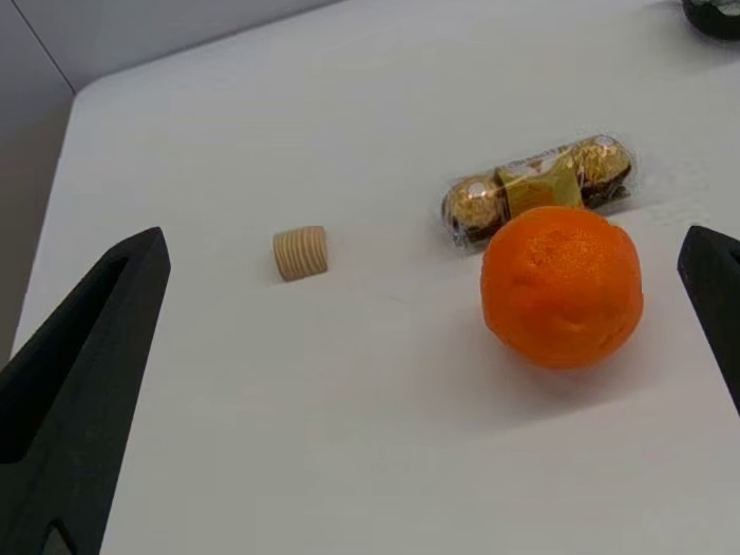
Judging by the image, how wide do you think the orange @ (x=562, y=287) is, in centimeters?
It's about 6.9 centimeters across.
